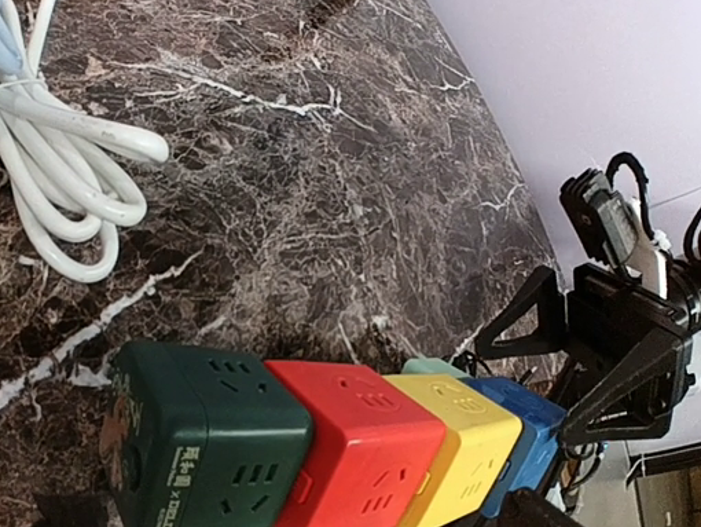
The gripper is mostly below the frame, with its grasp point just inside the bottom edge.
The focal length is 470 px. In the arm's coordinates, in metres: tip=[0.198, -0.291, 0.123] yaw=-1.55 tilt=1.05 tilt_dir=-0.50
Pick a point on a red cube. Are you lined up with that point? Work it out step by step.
Red cube: pixel (377, 445)
Spot straight below the gripper: (186, 509)
Gap right in the image ~ 0.058 m
Gap up in the image ~ 0.022 m
Image right, in the arm's axes = (cos(yaw), sin(yaw)) = (cos(-1.55), sin(-1.55)) = (0.021, -1.000)
Image up, in the arm's axes = (-sin(yaw), cos(yaw)) = (1.000, 0.021)
Move = gap right * image right + gap up * image up = 0.058 * (0.021, -1.000) + 0.022 * (1.000, 0.021) = (0.023, -0.058) m
New position = tip + move = (0.198, -0.291) + (0.023, -0.058) = (0.221, -0.349) m
Distance to move = sqrt(0.023**2 + (-0.058)**2) = 0.062 m
Lined up (within 0.02 m)? 0.062 >= 0.02, so no
